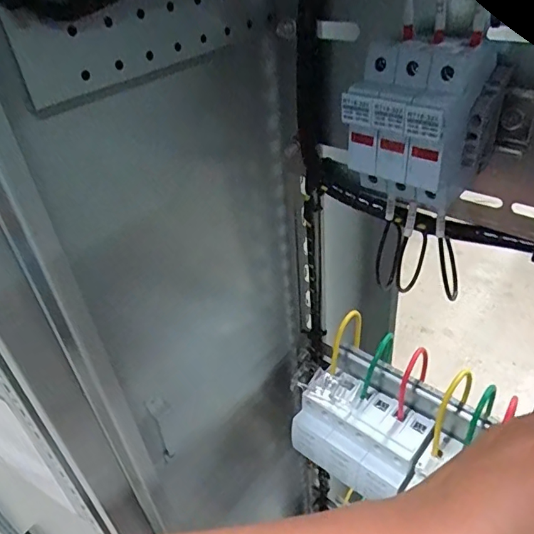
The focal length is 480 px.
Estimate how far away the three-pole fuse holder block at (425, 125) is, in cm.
24.8
